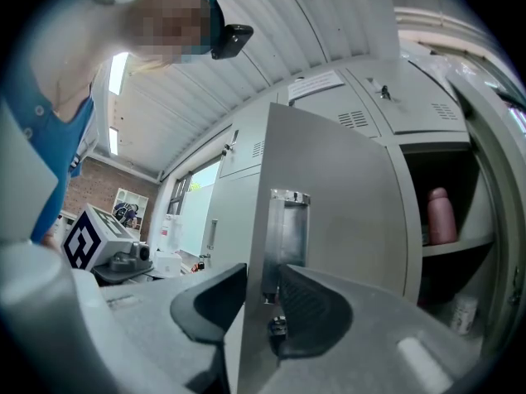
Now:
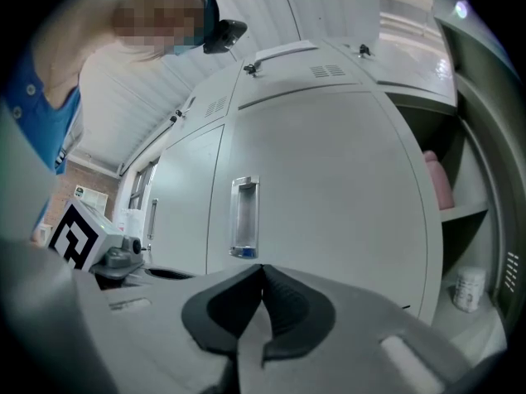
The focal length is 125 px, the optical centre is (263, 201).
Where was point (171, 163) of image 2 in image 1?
[226, 191]
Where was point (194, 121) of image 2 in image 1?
[242, 158]
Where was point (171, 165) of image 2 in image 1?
[226, 194]
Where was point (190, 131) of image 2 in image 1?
[241, 167]
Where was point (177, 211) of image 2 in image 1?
[237, 232]
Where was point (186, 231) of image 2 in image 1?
[245, 247]
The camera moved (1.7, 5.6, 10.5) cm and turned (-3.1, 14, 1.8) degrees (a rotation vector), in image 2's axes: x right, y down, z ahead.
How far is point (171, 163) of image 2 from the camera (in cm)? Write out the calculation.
In image 1: (226, 191)
Lens distortion: too large to triangulate
Estimated depth ≈ 28.9 cm
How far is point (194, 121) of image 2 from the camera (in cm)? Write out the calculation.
In image 1: (242, 158)
Lens distortion: too large to triangulate
Estimated depth ≈ 31.0 cm
